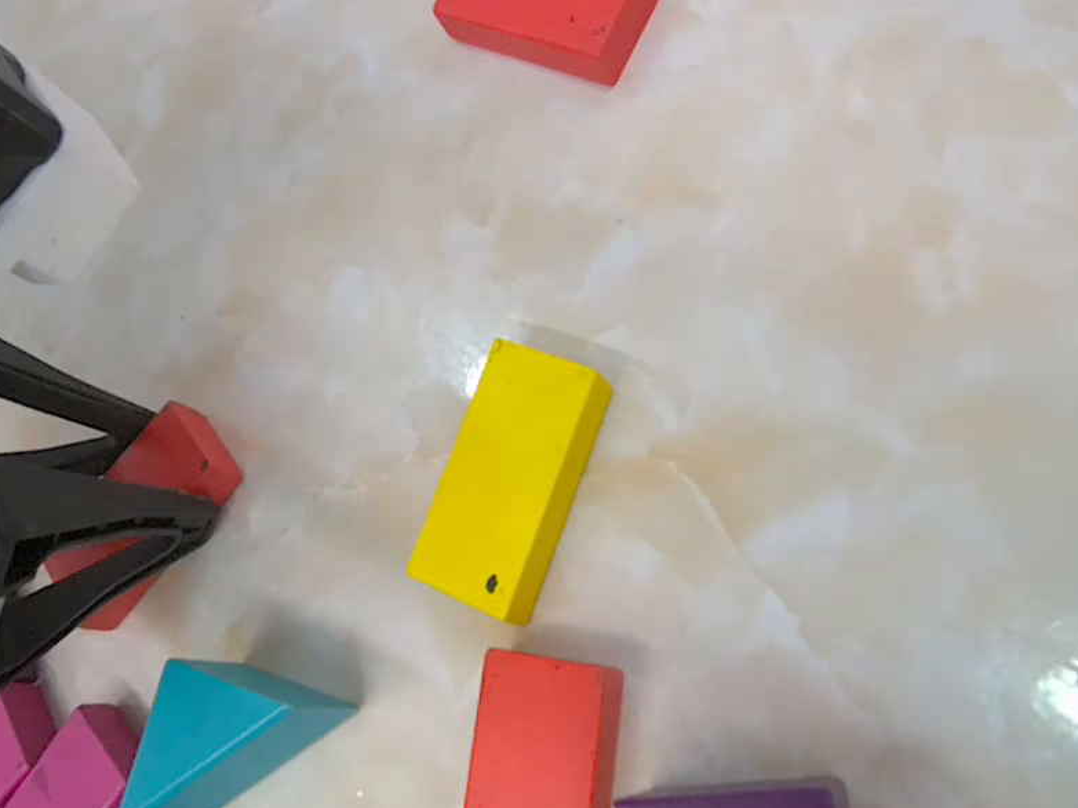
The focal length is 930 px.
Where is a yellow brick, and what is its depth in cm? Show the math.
Pixel: (531, 425)
Endpoints: (450, 458), (571, 503)
Span in pixels = √((571 - 450)² + (503 - 458)²) = 129 px
Actual span ≈ 3.2 cm
Depth = focal length × actual span / span in pixels = 930 × 3.2 / 129 = 23.1 cm
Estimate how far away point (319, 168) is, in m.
0.296
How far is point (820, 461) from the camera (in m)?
0.212
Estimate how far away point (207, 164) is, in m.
0.316
